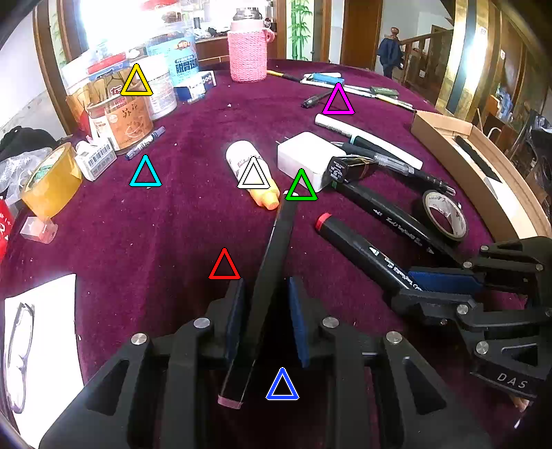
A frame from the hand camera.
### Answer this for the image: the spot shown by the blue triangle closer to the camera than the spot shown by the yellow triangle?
yes

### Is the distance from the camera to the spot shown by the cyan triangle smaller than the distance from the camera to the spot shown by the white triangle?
no

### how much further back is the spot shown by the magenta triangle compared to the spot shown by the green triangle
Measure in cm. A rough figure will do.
about 13cm

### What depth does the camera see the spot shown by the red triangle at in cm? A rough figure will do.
about 14cm

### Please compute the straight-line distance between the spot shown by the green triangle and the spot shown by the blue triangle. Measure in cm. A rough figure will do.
about 15cm

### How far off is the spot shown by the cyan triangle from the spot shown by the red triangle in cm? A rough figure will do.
about 15cm

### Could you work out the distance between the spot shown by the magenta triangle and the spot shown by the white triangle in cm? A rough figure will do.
about 28cm

